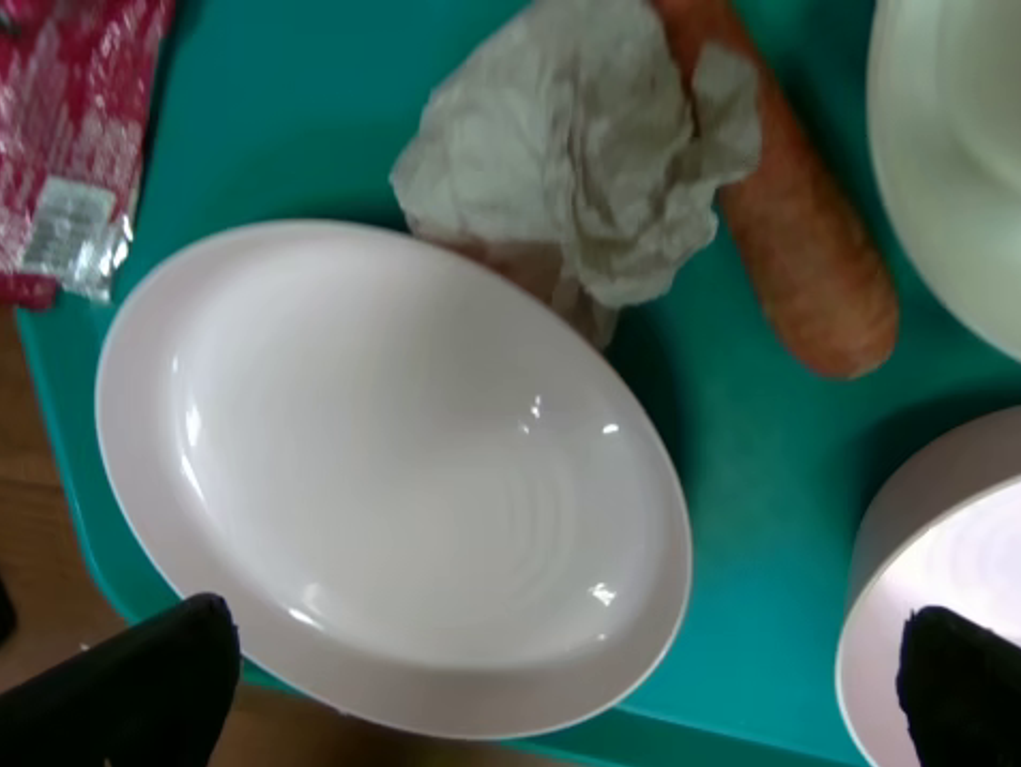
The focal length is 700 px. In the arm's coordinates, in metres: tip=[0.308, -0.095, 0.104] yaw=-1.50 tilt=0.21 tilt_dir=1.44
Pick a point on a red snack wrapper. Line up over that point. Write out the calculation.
Red snack wrapper: pixel (28, 103)
Spot straight below the gripper: (647, 354)
Gap right in the image: about -0.160 m
Gap up in the image: about 0.064 m
Image right, in the arm's axes = (cos(yaw), sin(yaw)) = (cos(-1.50), sin(-1.50)) = (0.071, -0.997)
Image up, in the arm's axes = (-sin(yaw), cos(yaw)) = (0.997, 0.071)
Move = gap right * image right + gap up * image up = -0.160 * (0.071, -0.997) + 0.064 * (0.997, 0.071) = (0.052, 0.164) m
Goal = tip + move = (0.308, -0.095) + (0.052, 0.164) = (0.360, 0.069) m
Length of the move = sqrt(0.052^2 + 0.164^2) = 0.172 m
Lined up already (within 0.02 m)? 0.172 >= 0.02, so no
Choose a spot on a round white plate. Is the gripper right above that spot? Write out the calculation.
Round white plate: pixel (390, 472)
Spot straight below the gripper: (647, 354)
Gap right in the image: about -0.078 m
Gap up in the image: about -0.045 m
Image right, in the arm's axes = (cos(yaw), sin(yaw)) = (cos(-1.50), sin(-1.50)) = (0.071, -0.997)
Image up, in the arm's axes = (-sin(yaw), cos(yaw)) = (0.997, 0.071)
Move = gap right * image right + gap up * image up = -0.078 * (0.071, -0.997) + (-0.045) * (0.997, 0.071) = (-0.050, 0.075) m
Goal = tip + move = (0.308, -0.095) + (-0.050, 0.075) = (0.258, -0.020) m
Length of the move = sqrt((-0.050)^2 + 0.075^2) = 0.090 m
Lined up (within 0.02 m)? 0.090 >= 0.02, so no
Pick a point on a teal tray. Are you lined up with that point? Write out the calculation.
Teal tray: pixel (300, 82)
Spot straight below the gripper: (647, 354)
Gap right in the image: about -0.095 m
Gap up in the image: about 0.069 m
Image right, in the arm's axes = (cos(yaw), sin(yaw)) = (cos(-1.50), sin(-1.50)) = (0.071, -0.997)
Image up, in the arm's axes = (-sin(yaw), cos(yaw)) = (0.997, 0.071)
Move = gap right * image right + gap up * image up = -0.095 * (0.071, -0.997) + 0.069 * (0.997, 0.071) = (0.062, 0.100) m
Goal = tip + move = (0.308, -0.095) + (0.062, 0.100) = (0.370, 0.005) m
Length of the move = sqrt(0.062^2 + 0.100^2) = 0.118 m
Lined up (within 0.02 m)? 0.118 >= 0.02, so no
